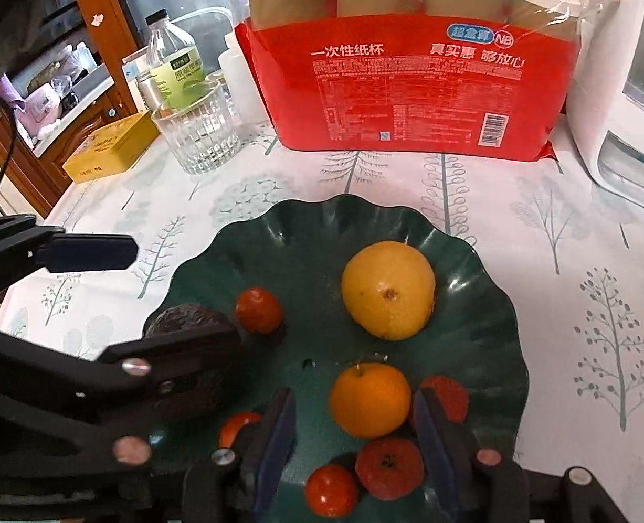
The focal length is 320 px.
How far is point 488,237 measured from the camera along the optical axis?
0.225m

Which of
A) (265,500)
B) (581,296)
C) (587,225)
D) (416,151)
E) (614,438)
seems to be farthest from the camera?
(416,151)

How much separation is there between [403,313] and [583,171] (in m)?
0.292

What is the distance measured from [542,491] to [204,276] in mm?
229

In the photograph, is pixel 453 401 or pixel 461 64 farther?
pixel 461 64

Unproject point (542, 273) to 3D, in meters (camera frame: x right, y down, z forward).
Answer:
(0.163, 0.003, 0.199)

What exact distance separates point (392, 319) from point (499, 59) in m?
0.215

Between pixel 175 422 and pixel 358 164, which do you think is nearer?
pixel 175 422

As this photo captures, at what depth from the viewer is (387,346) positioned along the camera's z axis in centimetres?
18.3

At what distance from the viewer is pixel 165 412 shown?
0.490 feet

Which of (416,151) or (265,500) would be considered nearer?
(265,500)

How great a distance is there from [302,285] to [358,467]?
0.124 m

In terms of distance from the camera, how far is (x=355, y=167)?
297 mm

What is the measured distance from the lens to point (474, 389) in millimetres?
150

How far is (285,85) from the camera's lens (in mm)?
251

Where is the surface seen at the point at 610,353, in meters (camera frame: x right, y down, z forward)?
(0.203, 0.056, 0.151)

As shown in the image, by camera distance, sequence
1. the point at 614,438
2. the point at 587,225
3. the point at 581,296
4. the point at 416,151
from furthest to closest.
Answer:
the point at 416,151 → the point at 587,225 → the point at 581,296 → the point at 614,438

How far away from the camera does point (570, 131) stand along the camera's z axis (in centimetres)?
27.9

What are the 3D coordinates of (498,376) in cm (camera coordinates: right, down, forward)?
(9.6, 6.0, 14.6)

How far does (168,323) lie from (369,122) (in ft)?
0.764

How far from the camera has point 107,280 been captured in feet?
0.914

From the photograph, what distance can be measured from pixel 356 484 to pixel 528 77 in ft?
1.009

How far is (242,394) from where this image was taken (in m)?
0.182
